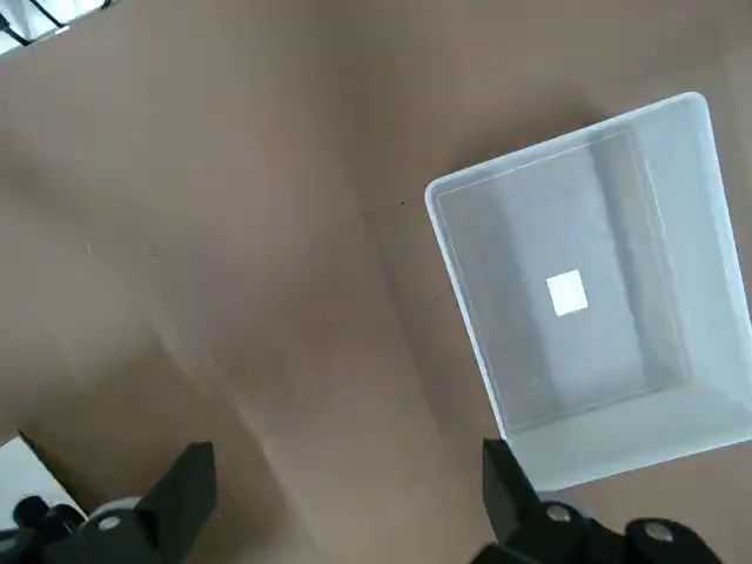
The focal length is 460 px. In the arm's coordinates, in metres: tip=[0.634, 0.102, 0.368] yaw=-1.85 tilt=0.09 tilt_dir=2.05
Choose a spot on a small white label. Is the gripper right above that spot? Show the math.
Small white label: pixel (565, 287)
Where the gripper would land: (392, 274)
Gap right in the image ≈ 0.191 m
Gap up in the image ≈ -0.015 m
Image right, in the arm's axes = (cos(yaw), sin(yaw)) = (cos(-1.85), sin(-1.85)) = (-0.276, -0.961)
Image up, in the arm's axes = (-sin(yaw), cos(yaw)) = (0.961, -0.276)
Move = gap right · image right + gap up · image up = 0.191 · (-0.276, -0.961) + (-0.015) · (0.961, -0.276) = (-0.067, -0.179) m
Goal = tip + move = (0.634, 0.102) + (-0.067, -0.179) = (0.567, -0.077) m
Distance to move = √((-0.067)² + (-0.179)²) = 0.191 m
Lined up (within 0.02 m)? 0.191 ≥ 0.02, so no
